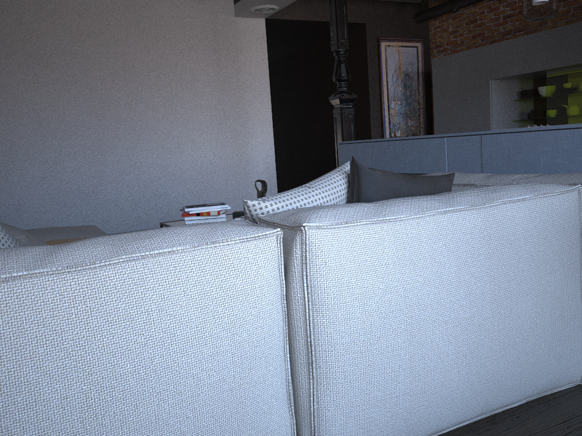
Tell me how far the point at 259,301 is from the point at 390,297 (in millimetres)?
346

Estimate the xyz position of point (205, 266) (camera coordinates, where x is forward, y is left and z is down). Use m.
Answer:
(1.16, 0.18, 0.10)

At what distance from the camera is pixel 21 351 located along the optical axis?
38.7 inches

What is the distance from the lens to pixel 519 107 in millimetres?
6378

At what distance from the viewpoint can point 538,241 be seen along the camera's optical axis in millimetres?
1600

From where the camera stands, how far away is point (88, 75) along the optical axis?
230 inches

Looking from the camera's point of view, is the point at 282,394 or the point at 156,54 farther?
the point at 156,54

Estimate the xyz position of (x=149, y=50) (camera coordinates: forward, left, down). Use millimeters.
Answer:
(6107, 1587, -1887)

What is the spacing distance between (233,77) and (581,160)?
4593 millimetres

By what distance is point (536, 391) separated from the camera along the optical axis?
1.68m

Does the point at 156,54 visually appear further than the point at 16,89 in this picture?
Yes

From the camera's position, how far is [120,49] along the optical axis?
19.6 ft

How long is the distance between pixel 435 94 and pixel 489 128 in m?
1.00

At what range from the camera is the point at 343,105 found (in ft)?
16.6

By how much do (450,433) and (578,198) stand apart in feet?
2.70

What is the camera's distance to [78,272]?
3.45 feet

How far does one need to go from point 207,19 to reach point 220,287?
583 cm

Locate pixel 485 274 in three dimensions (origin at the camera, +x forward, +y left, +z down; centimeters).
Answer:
(149, -53, 15)

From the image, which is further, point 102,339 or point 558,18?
point 558,18

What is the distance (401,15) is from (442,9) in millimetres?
629

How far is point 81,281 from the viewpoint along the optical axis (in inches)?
41.2

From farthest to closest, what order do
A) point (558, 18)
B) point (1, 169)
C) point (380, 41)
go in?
point (380, 41)
point (558, 18)
point (1, 169)

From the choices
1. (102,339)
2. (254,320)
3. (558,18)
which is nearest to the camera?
(102,339)
